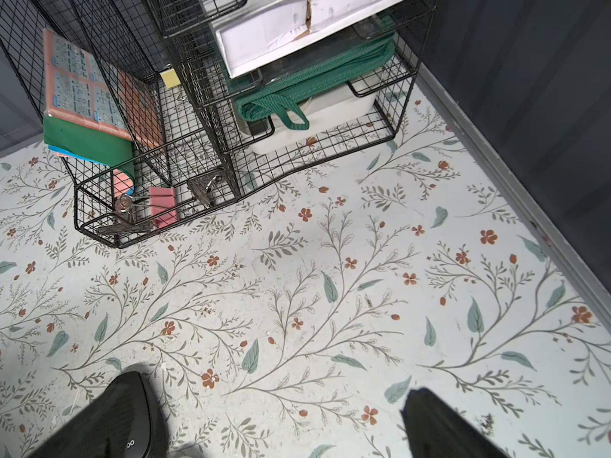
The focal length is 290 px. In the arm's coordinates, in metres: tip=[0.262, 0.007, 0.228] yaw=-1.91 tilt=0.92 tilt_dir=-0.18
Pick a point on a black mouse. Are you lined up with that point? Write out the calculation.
Black mouse: at (147, 444)
Where the gripper would land if lowered vertically: (317, 390)
Error right in the image ≈ -0.165 m
Error up in the image ≈ -0.047 m
Image right, in the arm's axes = (cos(yaw), sin(yaw)) = (cos(-1.91), sin(-1.91)) = (-0.333, -0.943)
Image up, in the arm's axes = (-sin(yaw), cos(yaw)) = (0.943, -0.333)
Move = error right × image right + error up × image up = -0.165 × (-0.333, -0.943) + (-0.047) × (0.943, -0.333) = (0.011, 0.171) m
Target = tip + move = (0.262, 0.007) + (0.011, 0.171) = (0.273, 0.178) m
Distance to move = √(0.011² + 0.171²) = 0.171 m
Lined up (within 0.02 m)? 0.171 ≥ 0.02, so no
